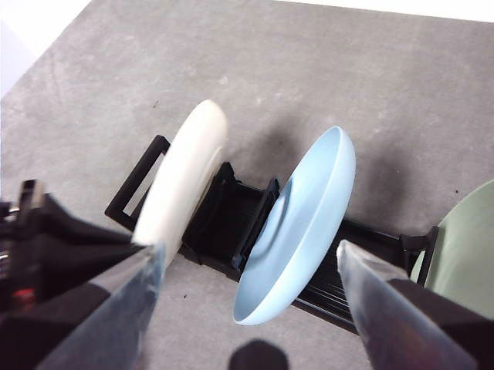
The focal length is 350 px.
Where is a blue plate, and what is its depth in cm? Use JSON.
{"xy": [294, 257], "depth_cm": 22.6}
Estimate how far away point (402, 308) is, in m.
0.089
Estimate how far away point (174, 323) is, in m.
0.402
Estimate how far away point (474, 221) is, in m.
0.322
